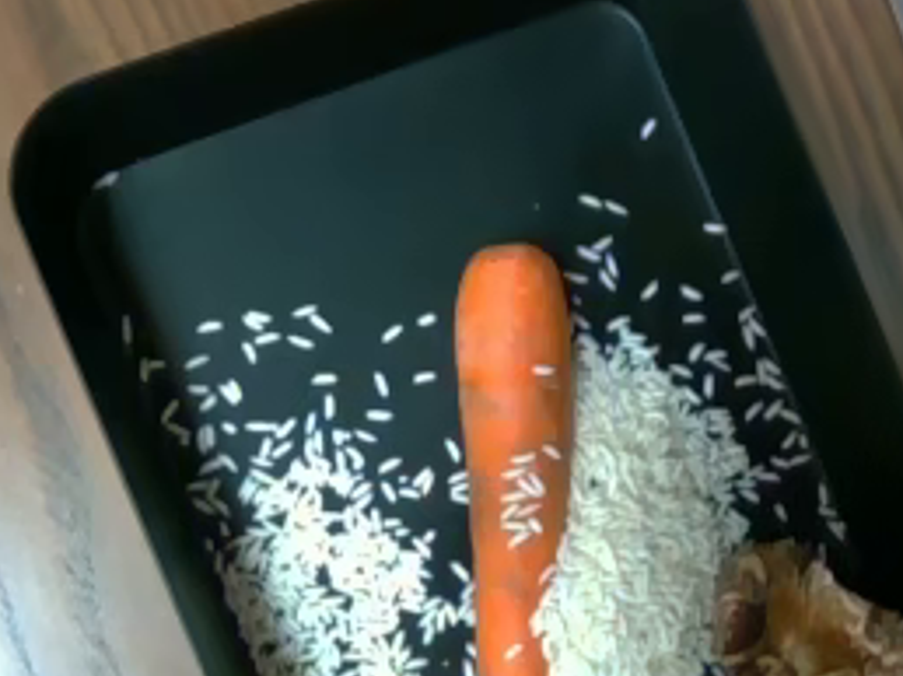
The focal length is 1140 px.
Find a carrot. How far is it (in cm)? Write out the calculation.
Pixel: (516, 323)
Edges: (470, 512), (565, 505)
Span in pixels = √((565 - 470)² + (512 - 505)²) = 95 px
Actual span ≈ 2.4 cm
Distance from the camera = focal length × actual span / span in pixels = 1140 × 2.4 / 95 = 28.8 cm
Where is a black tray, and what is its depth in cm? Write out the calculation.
Pixel: (281, 169)
Edges: (198, 647), (890, 362)
Span in pixels = √((890 - 198)² + (647 - 362)²) = 748 px
Actual span ≈ 19.4 cm
Distance from the camera = focal length × actual span / span in pixels = 1140 × 19.4 / 748 = 29.6 cm
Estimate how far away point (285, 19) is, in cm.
27.7
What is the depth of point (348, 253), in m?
0.307
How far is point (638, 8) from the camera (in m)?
0.315
